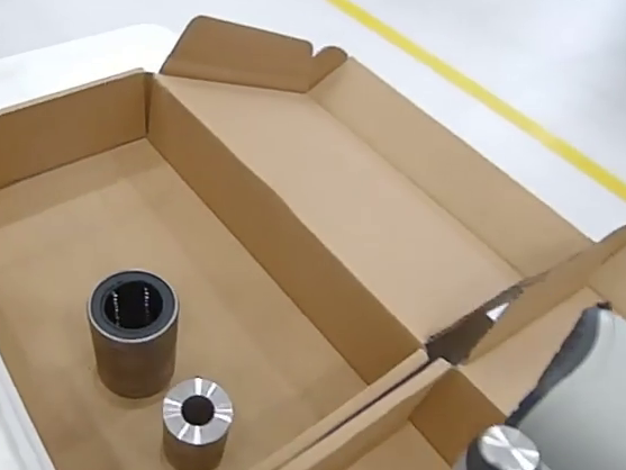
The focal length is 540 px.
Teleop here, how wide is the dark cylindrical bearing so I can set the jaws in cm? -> 5
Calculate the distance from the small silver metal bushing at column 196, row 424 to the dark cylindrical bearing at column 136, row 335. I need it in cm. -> 6
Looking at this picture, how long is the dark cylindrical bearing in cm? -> 8
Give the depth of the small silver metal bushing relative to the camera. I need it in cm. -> 30
